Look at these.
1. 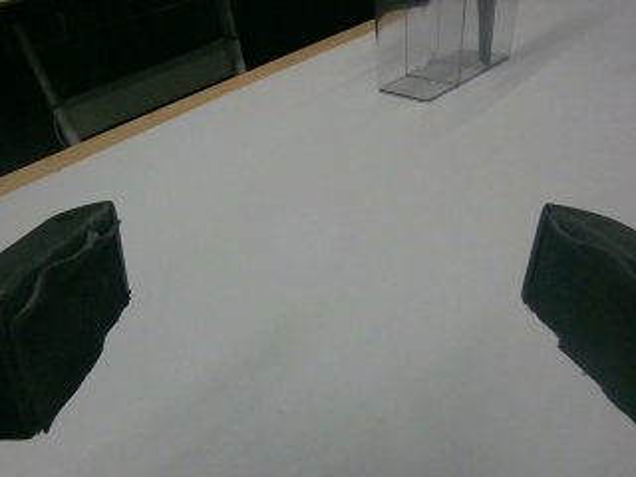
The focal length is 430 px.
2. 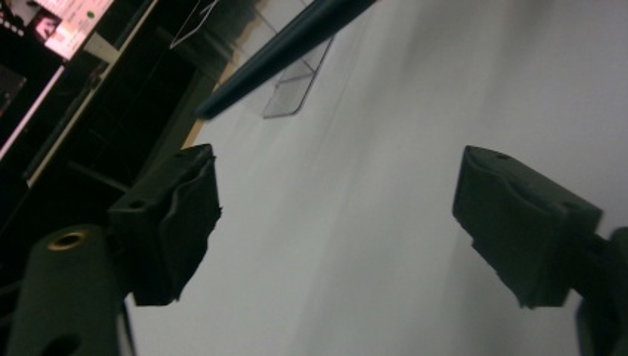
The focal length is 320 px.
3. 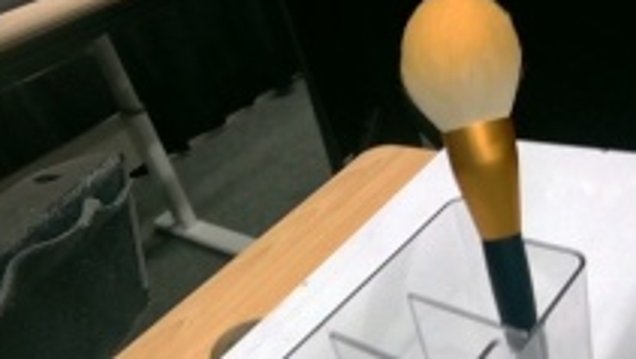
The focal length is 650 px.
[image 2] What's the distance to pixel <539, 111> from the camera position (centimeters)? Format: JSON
{"answer_cm": 14.0}
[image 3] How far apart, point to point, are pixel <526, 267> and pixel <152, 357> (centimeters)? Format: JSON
{"answer_cm": 27.4}
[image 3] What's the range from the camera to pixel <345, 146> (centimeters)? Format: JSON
{"answer_cm": 146.2}
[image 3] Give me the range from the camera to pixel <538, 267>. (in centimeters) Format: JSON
{"answer_cm": 25.4}
